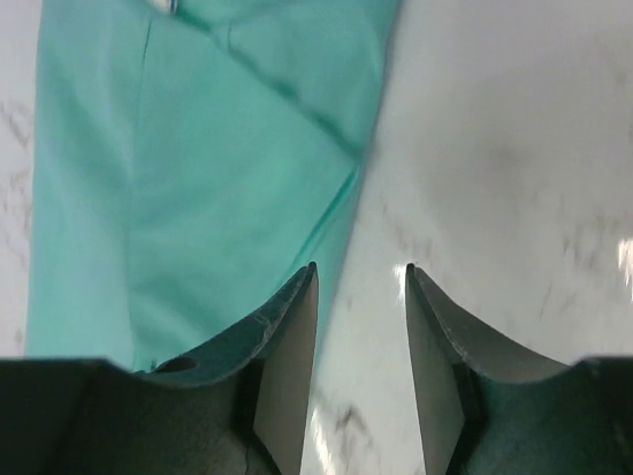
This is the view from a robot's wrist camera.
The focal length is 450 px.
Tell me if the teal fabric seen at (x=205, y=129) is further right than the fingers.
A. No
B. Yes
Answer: A.
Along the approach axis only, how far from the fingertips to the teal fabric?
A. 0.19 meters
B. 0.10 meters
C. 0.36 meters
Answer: B.
